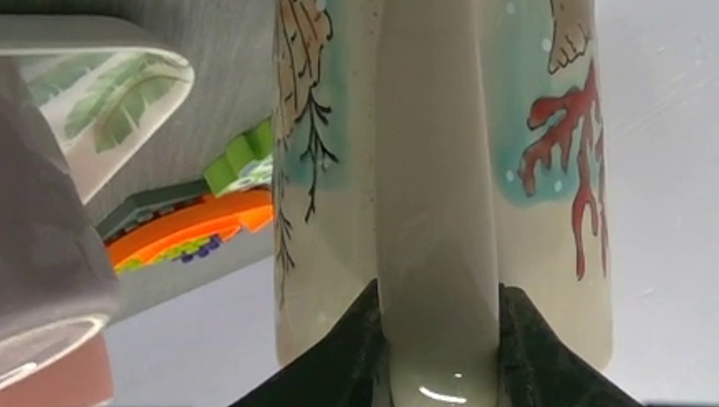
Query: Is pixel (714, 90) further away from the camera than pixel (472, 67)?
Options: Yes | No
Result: Yes
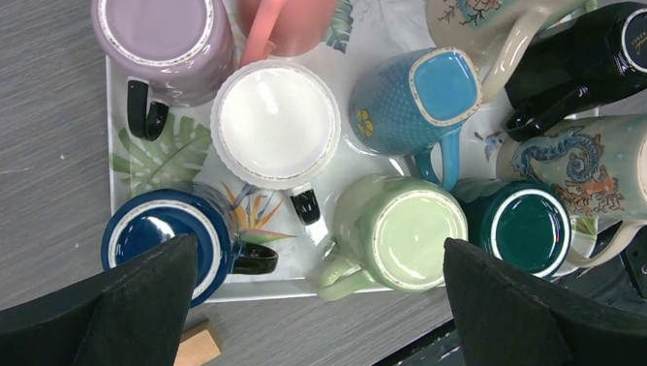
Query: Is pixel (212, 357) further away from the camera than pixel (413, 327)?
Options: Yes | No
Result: No
